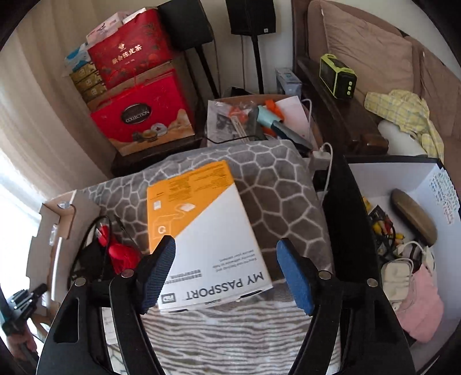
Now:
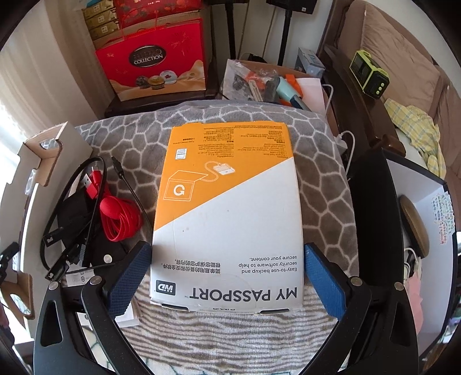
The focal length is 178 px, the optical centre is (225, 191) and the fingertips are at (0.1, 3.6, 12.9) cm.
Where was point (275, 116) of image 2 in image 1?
[238, 156]
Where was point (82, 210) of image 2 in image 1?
[97, 255]
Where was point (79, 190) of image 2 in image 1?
[93, 241]
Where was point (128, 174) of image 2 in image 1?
[128, 226]
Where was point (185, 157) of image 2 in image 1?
[161, 206]
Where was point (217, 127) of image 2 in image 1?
[177, 179]
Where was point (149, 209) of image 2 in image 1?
[145, 250]
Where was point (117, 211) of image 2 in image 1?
[122, 254]
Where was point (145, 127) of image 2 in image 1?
[137, 186]
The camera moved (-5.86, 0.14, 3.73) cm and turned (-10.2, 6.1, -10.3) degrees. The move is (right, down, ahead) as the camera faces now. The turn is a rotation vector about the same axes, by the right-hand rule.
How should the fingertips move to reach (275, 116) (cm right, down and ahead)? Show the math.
Same point in image 1: (238, 156)
Lens distortion: too large to triangulate
Estimated depth: about 20.7 cm
Right of the camera: about 6.3 cm
Down from the camera: about -9.5 cm
From the fingertips = (right, down, depth) - fingertips = (6.3, -9.5, 20.7) - (0.1, 3.6, 12.9) = (6.2, -13.1, 7.8) cm
Would the fingertips close on that exact spot? no
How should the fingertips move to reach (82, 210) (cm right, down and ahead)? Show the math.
Same point in image 1: (97, 255)
Lens distortion: too large to triangulate
Estimated depth: about 13.5 cm
Right of the camera: about -14.5 cm
Down from the camera: about 1.9 cm
From the fingertips = (right, down, depth) - fingertips = (-14.5, 1.9, 13.5) - (0.1, 3.6, 12.9) = (-14.6, -1.7, 0.6) cm
Would the fingertips close on that exact spot? no
